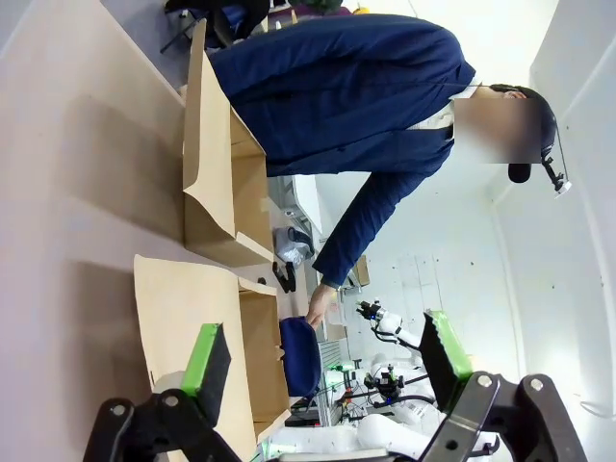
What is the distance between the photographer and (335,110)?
694mm

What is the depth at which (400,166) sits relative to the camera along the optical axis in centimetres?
84.8

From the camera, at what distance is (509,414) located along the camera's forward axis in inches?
3.30

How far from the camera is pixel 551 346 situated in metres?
2.649

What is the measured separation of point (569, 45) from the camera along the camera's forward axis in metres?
1.689

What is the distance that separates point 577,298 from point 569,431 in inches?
122.92

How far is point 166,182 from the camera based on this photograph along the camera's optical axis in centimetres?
47.9

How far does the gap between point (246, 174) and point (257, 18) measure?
6.657 ft

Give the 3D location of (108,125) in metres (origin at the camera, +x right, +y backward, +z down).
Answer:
(-0.241, -0.360, -0.134)

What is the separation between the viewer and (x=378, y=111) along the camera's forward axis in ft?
2.286

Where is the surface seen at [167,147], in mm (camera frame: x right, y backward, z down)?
(-214, -494, -136)

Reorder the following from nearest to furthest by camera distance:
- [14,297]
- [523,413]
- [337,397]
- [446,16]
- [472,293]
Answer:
[523,413] < [14,297] < [337,397] < [446,16] < [472,293]

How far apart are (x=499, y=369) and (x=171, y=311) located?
4009mm

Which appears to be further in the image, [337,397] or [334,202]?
[334,202]

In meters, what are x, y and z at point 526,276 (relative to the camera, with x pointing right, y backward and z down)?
(2.322, -3.194, 0.429)

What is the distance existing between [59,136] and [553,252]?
11.198 ft

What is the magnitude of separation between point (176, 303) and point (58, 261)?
0.127 meters

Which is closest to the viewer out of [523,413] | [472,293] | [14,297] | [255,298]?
[523,413]

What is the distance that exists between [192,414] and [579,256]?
10.055 feet

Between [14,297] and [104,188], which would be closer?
[14,297]

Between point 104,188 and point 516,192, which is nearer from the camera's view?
point 104,188

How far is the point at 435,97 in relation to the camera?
0.681 m

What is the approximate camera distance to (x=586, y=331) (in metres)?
2.102
